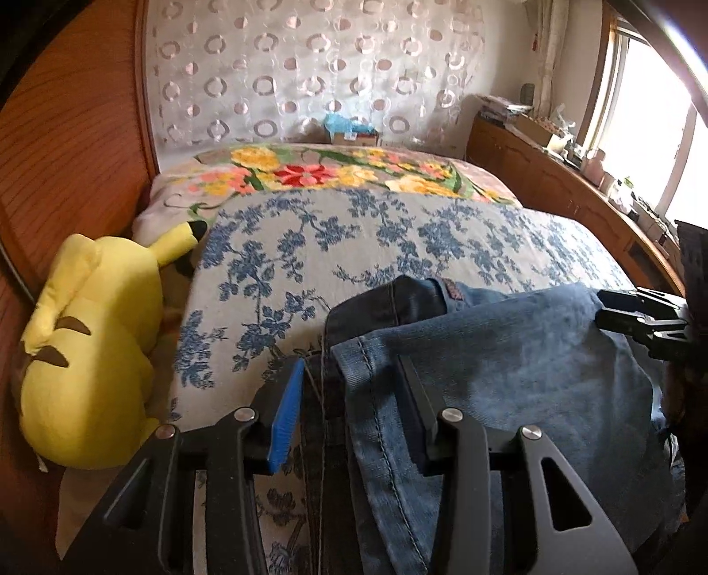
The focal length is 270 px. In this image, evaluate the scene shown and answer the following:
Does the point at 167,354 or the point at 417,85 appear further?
the point at 417,85

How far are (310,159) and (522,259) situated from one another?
953mm

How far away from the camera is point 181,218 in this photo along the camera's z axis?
55.9 centimetres

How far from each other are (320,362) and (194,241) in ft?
1.51

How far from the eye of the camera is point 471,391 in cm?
12.3

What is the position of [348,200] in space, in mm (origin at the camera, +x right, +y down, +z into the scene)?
(1, -113, 302)

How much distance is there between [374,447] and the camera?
0.351 ft

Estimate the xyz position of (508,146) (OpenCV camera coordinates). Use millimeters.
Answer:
(1134, -1076, 1471)

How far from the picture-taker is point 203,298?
190 millimetres

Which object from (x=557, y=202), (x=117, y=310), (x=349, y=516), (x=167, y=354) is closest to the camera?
(x=349, y=516)

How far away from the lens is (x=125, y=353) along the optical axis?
0.910ft

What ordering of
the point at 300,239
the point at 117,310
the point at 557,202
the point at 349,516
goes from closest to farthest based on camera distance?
the point at 349,516 < the point at 300,239 < the point at 117,310 < the point at 557,202

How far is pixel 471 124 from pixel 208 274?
2.33 meters

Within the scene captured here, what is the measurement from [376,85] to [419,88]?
31.1 cm

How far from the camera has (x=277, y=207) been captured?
0.914 feet

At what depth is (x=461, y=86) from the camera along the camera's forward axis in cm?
145.3

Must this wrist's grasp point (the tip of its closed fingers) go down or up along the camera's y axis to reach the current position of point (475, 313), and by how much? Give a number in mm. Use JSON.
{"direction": "up", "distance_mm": 28}

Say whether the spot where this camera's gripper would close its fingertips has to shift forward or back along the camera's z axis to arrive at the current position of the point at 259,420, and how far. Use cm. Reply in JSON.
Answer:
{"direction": "back", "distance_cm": 5.6}

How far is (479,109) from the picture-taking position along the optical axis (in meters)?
1.62

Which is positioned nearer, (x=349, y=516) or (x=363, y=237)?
(x=349, y=516)

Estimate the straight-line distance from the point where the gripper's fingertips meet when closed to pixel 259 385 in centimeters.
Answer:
6.0

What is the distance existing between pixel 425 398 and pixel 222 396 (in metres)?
0.12

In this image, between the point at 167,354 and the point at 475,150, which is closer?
the point at 167,354

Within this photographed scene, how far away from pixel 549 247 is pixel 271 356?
14.92 inches

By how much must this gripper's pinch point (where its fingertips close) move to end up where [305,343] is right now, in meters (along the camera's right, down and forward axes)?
(-0.026, -0.006, 0.047)

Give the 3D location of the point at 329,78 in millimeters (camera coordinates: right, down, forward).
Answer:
(-112, -1426, 1354)

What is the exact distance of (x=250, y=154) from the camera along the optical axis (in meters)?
0.94
